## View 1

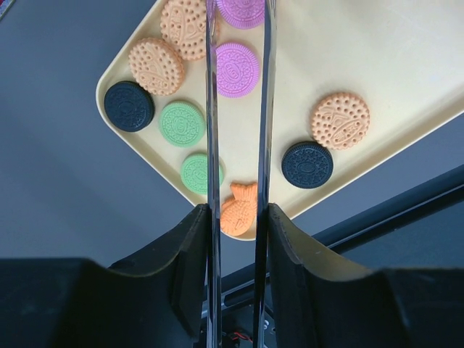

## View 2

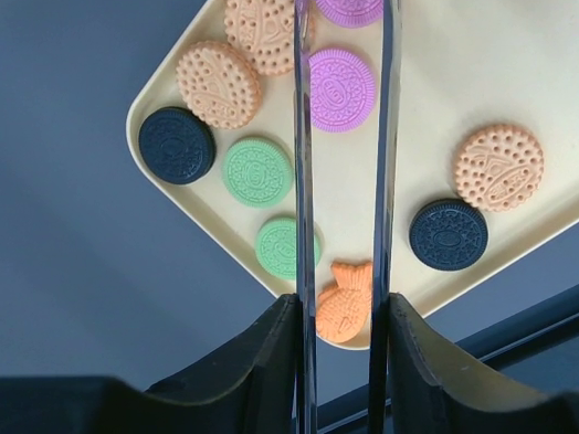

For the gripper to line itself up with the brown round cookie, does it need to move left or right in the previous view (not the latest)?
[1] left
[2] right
[2]
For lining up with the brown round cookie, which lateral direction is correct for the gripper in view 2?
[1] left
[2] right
[2]
